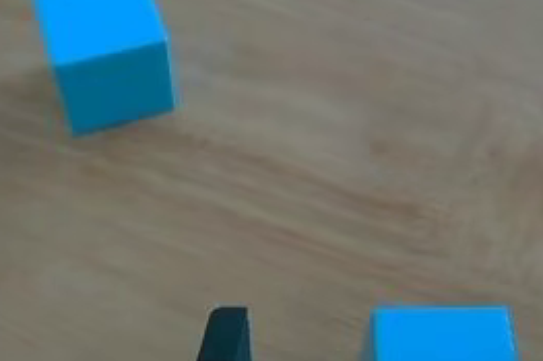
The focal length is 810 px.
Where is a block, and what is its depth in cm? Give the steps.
Pixel: (106, 38)
Edge pixels: (53, 61), (167, 30)
Size in pixels = √((167 − 53)² + (61 − 30)²) = 118 px
Actual size ≈ 3.0 cm
Distance from the camera = focal length × actual size / size in pixels = 810 × 3.0 / 118 = 20.6 cm
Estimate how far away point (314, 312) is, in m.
0.20
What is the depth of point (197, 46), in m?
0.25
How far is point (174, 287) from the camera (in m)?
0.20
